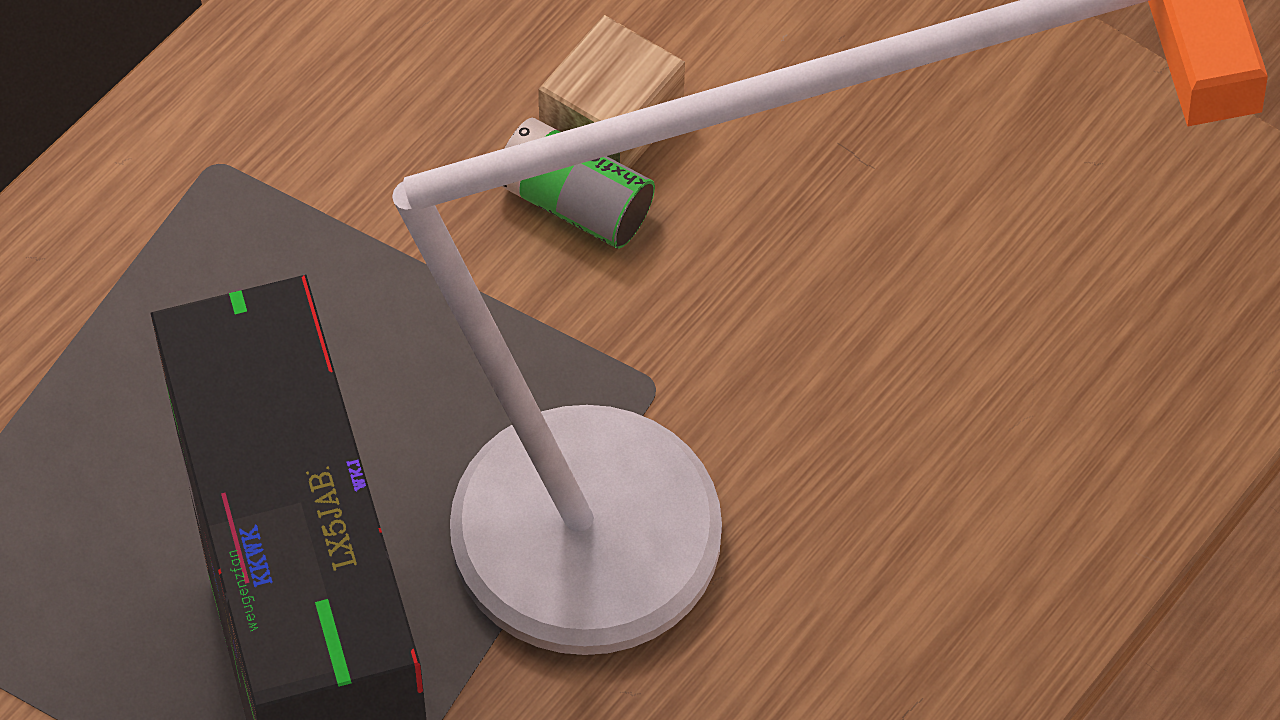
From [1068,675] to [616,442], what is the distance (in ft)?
0.677

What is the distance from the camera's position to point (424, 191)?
111.4 cm

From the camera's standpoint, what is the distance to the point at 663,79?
143.4 cm

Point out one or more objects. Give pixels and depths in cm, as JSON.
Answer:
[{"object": "box", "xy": [286, 510], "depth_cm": 112.7}, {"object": "block", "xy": [610, 81], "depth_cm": 143.3}]

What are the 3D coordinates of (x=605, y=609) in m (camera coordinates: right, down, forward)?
(-0.014, 0.100, 1.325)

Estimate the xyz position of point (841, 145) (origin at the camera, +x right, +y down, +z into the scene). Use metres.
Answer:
(0.089, -0.095, 1.462)

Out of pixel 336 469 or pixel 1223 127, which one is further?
pixel 1223 127

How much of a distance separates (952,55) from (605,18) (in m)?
0.376

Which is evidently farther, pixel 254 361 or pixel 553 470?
pixel 553 470

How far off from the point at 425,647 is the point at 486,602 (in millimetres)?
31

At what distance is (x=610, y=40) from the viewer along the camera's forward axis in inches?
56.85

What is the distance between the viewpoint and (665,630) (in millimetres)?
1334

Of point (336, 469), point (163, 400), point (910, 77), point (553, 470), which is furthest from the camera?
point (910, 77)

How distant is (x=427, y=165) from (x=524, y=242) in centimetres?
5.9

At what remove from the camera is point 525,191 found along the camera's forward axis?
1.426 meters

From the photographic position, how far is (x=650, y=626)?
1325 millimetres

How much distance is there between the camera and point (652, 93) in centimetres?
143.0

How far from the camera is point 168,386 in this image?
46.32 inches
